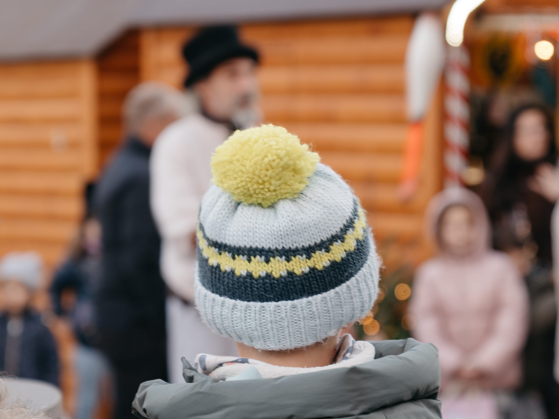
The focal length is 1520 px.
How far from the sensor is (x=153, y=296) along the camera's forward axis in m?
5.86

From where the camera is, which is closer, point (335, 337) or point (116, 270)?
point (335, 337)

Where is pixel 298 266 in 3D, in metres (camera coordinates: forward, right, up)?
(2.30, 0.03, -0.09)

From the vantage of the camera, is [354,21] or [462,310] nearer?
[462,310]

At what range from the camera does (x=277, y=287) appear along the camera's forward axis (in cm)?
231

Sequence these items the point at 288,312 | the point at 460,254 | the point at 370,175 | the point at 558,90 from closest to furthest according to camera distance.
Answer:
the point at 288,312 → the point at 460,254 → the point at 370,175 → the point at 558,90

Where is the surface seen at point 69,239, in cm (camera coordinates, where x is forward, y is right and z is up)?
(1043, -145, -21)

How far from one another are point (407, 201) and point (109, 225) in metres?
2.59

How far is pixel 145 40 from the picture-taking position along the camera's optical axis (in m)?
9.87

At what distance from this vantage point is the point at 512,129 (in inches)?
297

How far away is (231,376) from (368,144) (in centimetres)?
621

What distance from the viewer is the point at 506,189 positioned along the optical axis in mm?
7559

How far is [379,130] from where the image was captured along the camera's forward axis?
8.41 m

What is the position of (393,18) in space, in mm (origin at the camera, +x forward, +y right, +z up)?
(8202, 603, 1014)

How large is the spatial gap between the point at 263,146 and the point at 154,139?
3.76 metres

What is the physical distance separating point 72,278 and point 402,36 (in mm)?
2161

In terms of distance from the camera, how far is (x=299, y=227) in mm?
2295

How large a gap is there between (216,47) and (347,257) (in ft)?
11.2

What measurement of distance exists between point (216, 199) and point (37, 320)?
485 centimetres

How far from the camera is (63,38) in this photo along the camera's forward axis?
1057 cm

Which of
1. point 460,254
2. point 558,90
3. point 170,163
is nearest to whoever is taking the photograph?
point 170,163

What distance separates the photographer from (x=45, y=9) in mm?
11435

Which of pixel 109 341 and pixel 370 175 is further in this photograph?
pixel 370 175
